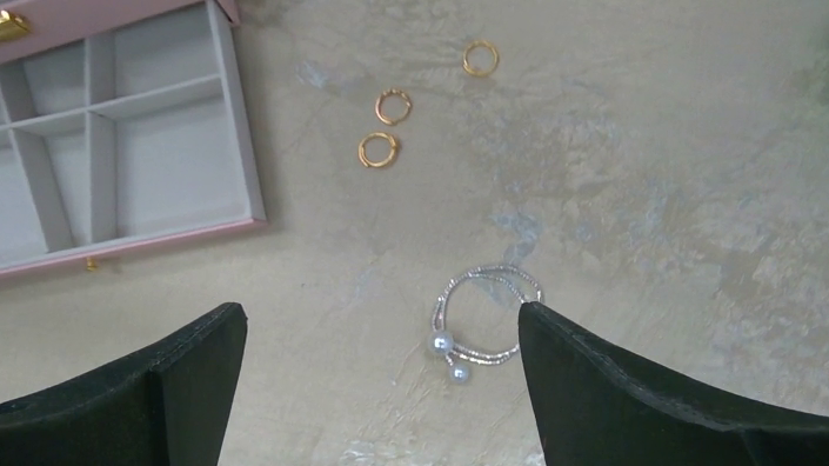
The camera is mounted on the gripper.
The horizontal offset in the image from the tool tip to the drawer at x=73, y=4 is 16 centimeters left.
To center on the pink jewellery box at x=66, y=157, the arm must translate left.
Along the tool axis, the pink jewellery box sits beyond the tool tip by 17 centimeters.
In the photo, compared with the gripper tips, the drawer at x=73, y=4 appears higher.
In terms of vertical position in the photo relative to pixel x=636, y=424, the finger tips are further up.
